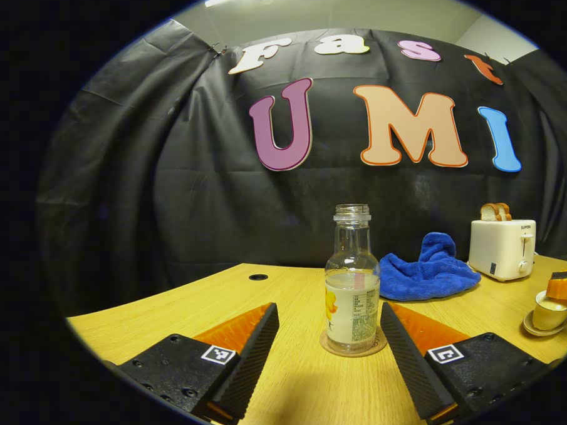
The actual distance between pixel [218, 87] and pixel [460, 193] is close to 975 mm.
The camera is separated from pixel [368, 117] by 491 mm.
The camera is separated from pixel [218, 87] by 651 mm.
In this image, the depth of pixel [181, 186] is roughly 664 mm.
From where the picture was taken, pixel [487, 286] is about 214 mm away.
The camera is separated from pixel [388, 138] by 471 mm.
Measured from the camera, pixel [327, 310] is 180 mm away.
